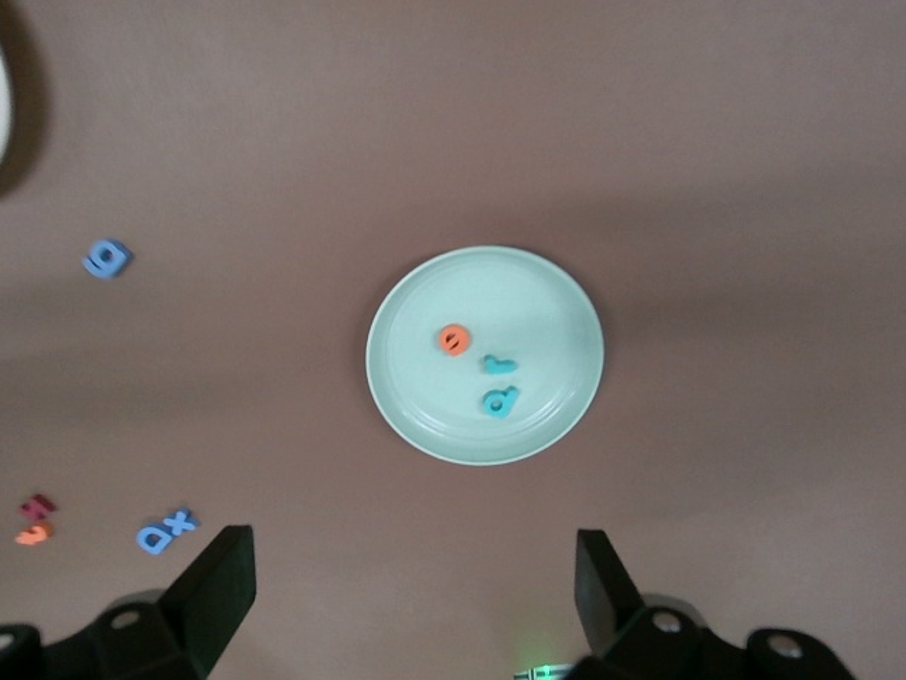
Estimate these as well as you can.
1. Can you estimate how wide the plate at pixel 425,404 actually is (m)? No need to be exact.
0.20 m.
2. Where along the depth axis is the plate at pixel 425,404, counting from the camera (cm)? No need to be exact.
49 cm.
